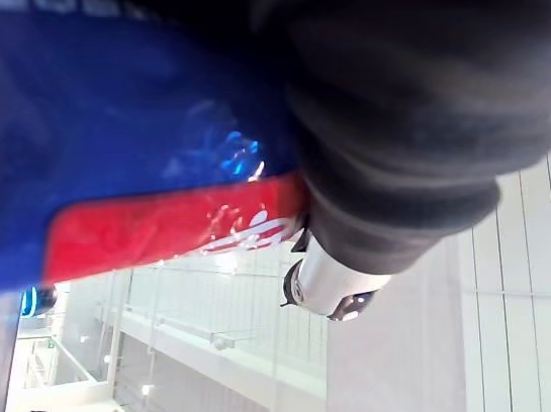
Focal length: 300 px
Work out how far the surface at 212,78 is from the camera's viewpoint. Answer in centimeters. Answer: Seen from the camera, the surface at 212,78 lies at a depth of 6.1 cm.
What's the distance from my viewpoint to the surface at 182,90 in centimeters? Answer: The range from the camera to the surface at 182,90 is 5.9 cm.
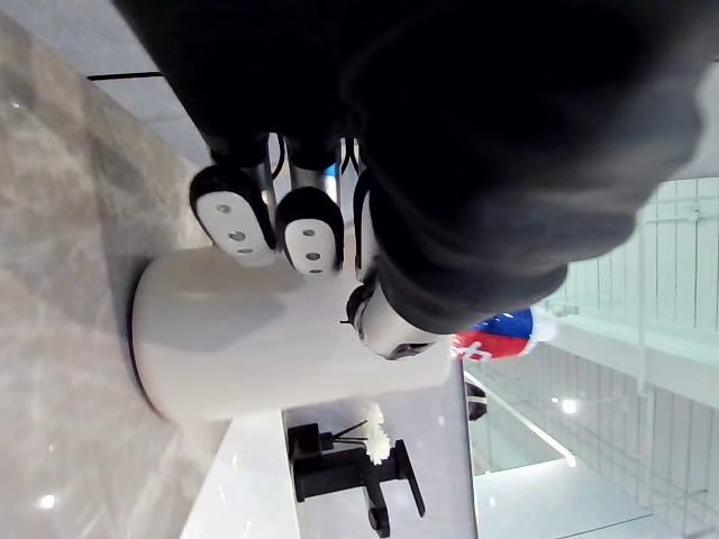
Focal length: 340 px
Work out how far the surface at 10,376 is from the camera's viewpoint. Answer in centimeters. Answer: Seen from the camera, the surface at 10,376 lies at a depth of 7.0 cm.
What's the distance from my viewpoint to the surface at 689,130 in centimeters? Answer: The range from the camera to the surface at 689,130 is 4.5 cm.
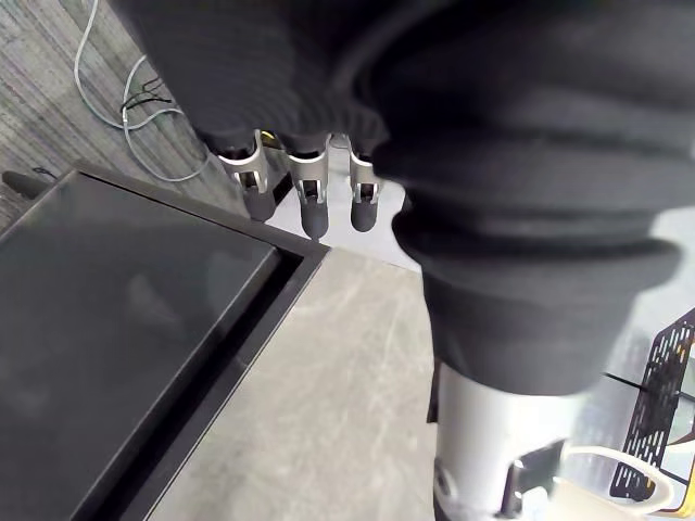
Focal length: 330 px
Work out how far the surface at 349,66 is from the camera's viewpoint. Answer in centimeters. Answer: Seen from the camera, the surface at 349,66 lies at a depth of 5.8 cm.
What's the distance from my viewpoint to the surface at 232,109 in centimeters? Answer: The range from the camera to the surface at 232,109 is 7.6 cm.
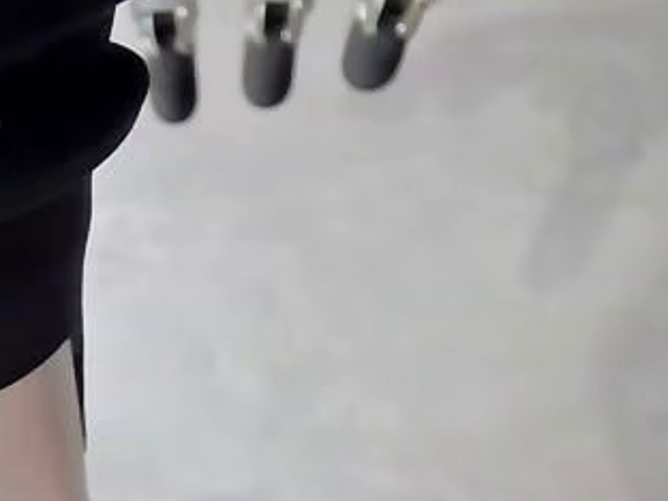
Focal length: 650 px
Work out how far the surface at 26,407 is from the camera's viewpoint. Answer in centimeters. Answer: Seen from the camera, the surface at 26,407 lies at a depth of 6.8 cm.
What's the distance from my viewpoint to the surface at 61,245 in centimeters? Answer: The range from the camera to the surface at 61,245 is 6.3 cm.
